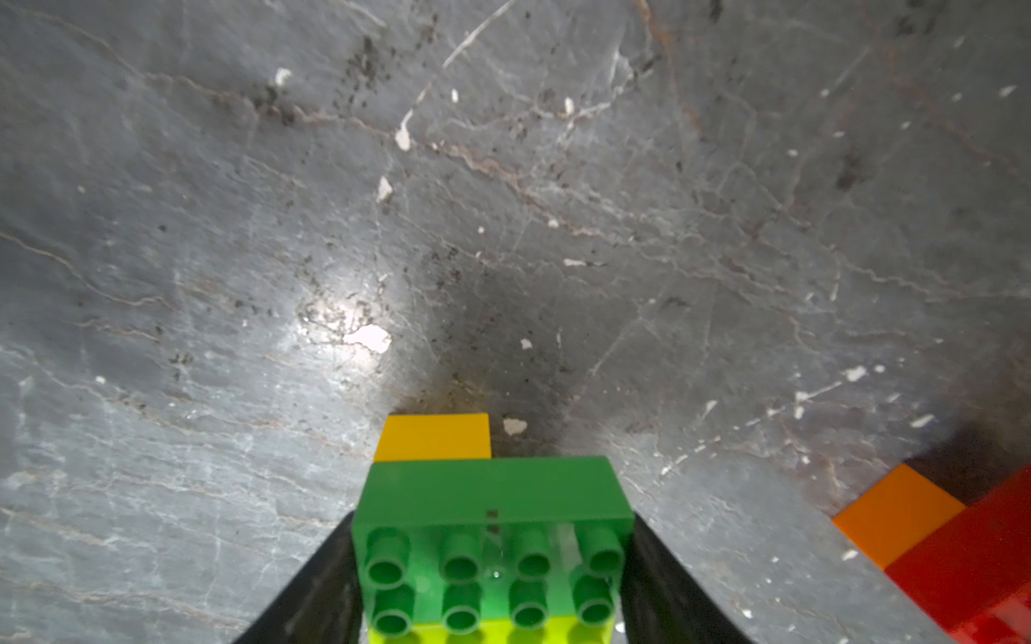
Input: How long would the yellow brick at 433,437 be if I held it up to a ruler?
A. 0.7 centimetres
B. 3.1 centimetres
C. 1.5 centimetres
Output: B
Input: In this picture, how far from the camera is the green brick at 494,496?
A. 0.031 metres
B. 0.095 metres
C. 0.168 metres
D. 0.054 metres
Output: B
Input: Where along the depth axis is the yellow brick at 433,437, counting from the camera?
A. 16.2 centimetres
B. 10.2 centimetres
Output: B
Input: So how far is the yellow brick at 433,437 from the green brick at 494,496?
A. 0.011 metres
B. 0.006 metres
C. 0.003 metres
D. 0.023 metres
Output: D
